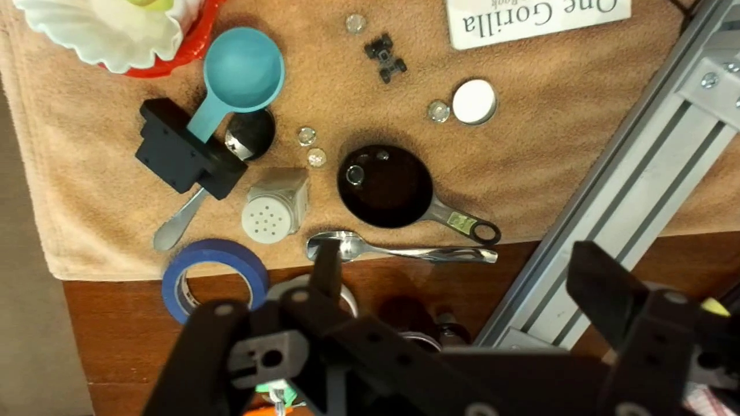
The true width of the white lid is 4 cm.
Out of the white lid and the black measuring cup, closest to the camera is the white lid.
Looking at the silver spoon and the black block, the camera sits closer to the black block.
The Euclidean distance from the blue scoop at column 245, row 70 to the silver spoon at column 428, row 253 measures 26 cm.
